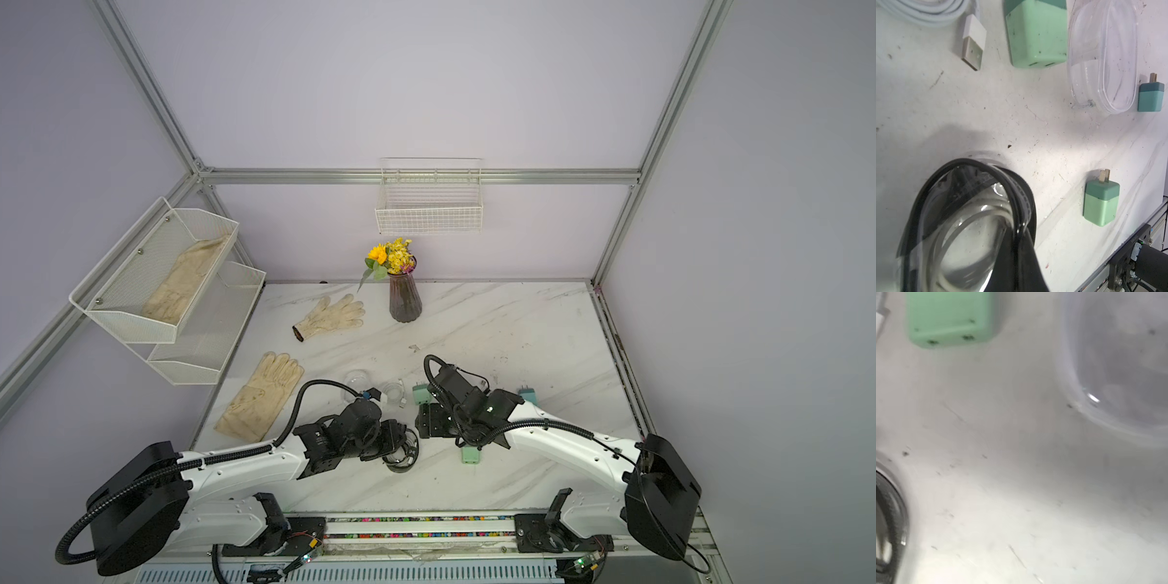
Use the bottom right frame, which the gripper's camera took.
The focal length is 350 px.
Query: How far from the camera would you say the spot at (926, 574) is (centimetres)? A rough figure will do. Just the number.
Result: 20
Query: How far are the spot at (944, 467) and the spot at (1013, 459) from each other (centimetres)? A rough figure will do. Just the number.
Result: 4
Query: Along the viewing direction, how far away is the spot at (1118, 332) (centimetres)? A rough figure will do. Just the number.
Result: 19
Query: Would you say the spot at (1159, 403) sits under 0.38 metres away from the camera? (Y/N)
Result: Y.
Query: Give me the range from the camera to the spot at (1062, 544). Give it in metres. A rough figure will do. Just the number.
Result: 0.19
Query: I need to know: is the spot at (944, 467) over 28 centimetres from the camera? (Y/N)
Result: N.
